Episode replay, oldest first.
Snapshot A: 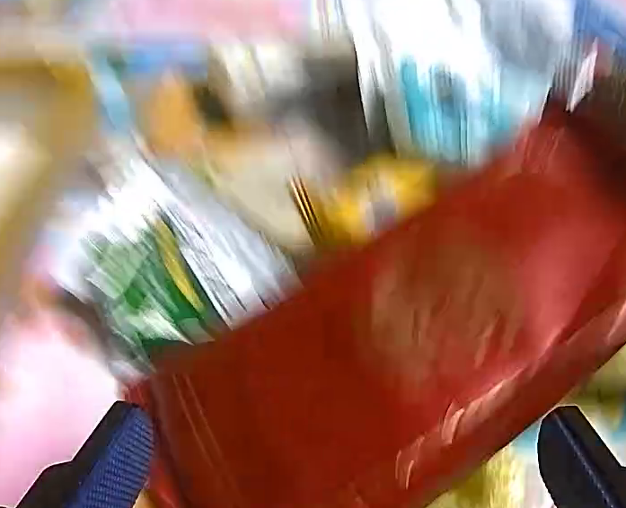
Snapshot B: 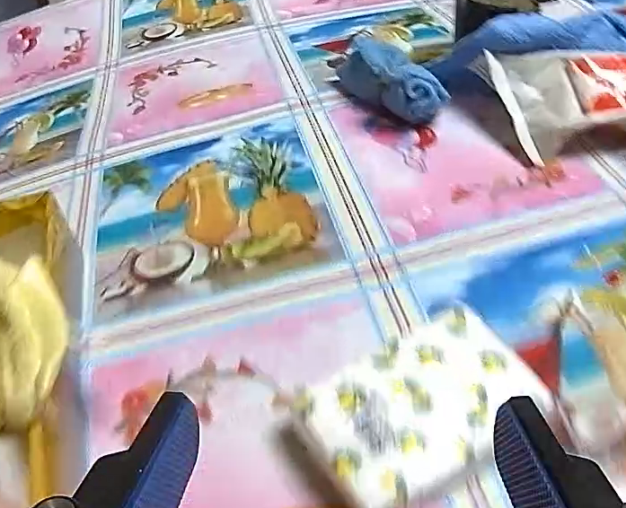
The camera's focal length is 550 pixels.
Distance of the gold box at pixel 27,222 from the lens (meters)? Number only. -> 0.239
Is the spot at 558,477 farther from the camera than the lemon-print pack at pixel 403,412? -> No
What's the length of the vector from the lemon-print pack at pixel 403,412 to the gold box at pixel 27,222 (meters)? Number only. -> 0.191
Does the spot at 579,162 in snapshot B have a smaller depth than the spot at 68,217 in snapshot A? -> No
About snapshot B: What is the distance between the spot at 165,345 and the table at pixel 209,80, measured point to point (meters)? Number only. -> 0.231
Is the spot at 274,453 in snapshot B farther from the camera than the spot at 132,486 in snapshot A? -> Yes
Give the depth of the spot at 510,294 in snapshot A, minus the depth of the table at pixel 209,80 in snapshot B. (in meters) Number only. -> -0.264
